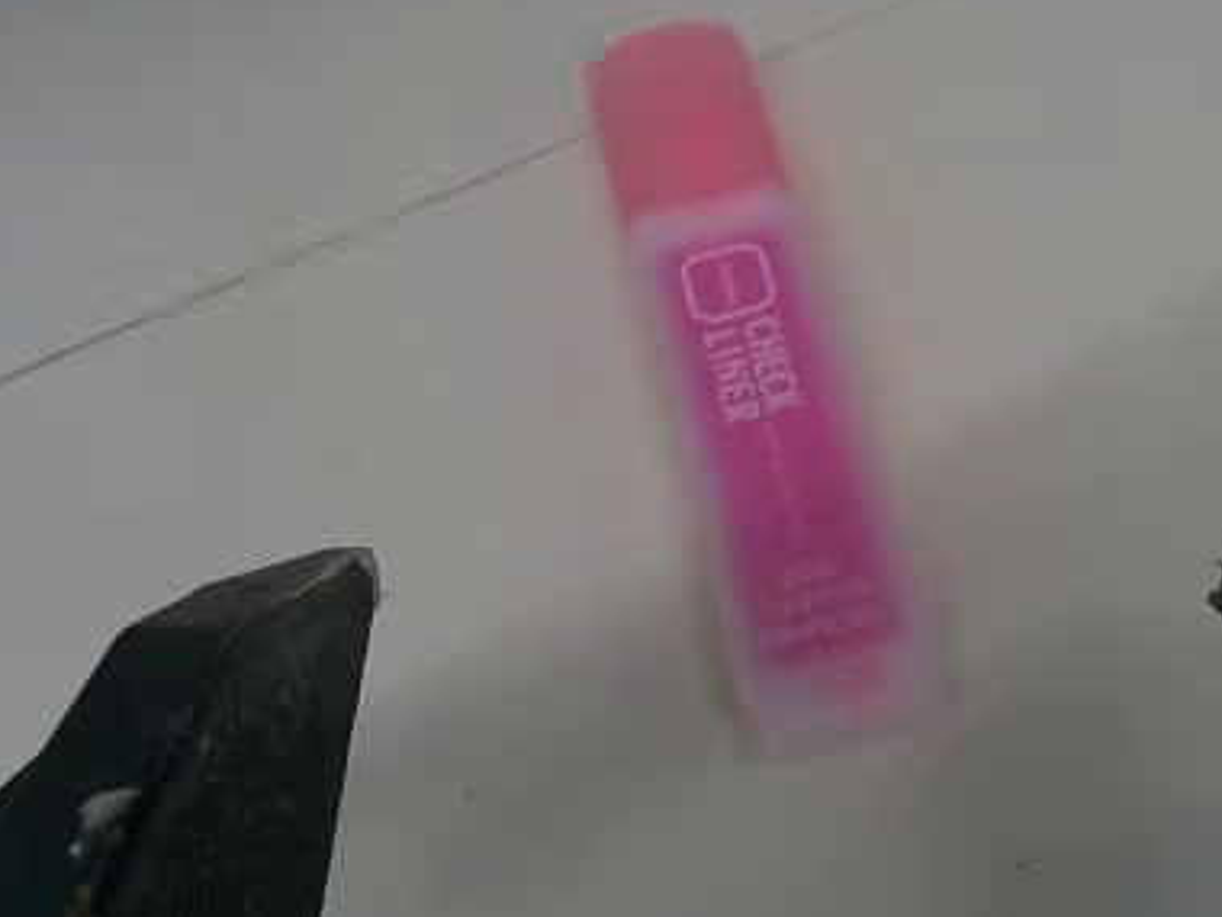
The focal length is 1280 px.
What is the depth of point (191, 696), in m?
0.07
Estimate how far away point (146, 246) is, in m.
0.21
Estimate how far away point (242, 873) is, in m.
0.07
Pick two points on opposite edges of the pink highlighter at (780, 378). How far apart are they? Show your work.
True span ≈ 2.2 cm
Opposite edges: (678, 405), (844, 363)
Apparent span = √((844 - 678)² + (405 - 363)²) = 171 px
